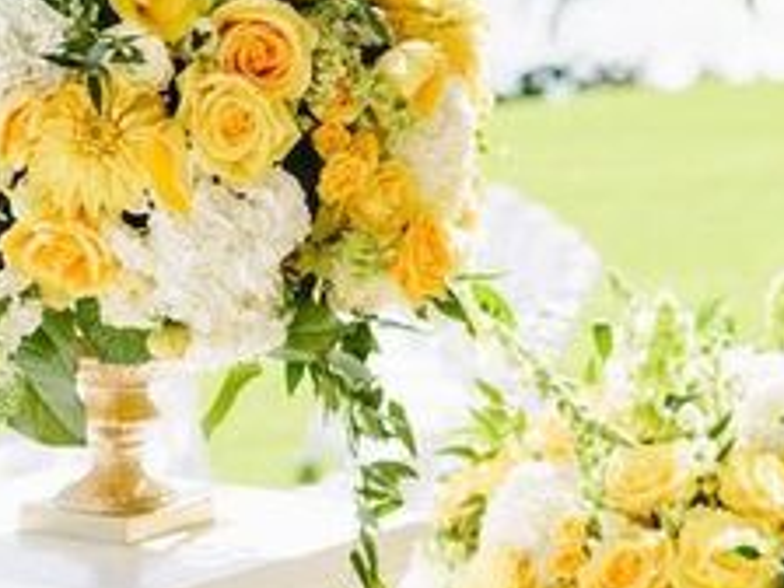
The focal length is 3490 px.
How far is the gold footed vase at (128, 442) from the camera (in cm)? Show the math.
Opposite edges: (20, 513), (213, 513)
Actual span ~ 20.3 cm
Apparent span = 213 - 20 = 193 px
Depth = focal length * actual span / apparent span = 3490 * 20.3 / 193 = 367.1 cm
